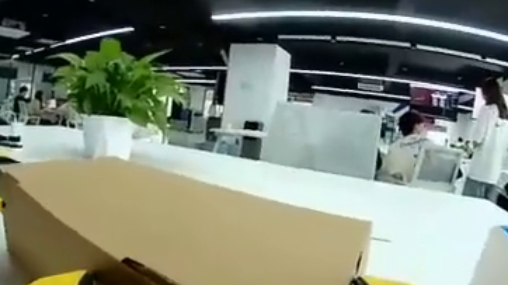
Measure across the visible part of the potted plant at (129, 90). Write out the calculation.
Actual size ≈ 26.6 cm
Edge pixels: (78, 112), (168, 74)
Size in pixels = sqrt((168 - 78)^2 + (112 - 74)^2) = 98 px
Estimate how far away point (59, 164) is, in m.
0.242
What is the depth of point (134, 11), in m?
4.380
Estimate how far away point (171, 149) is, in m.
1.229
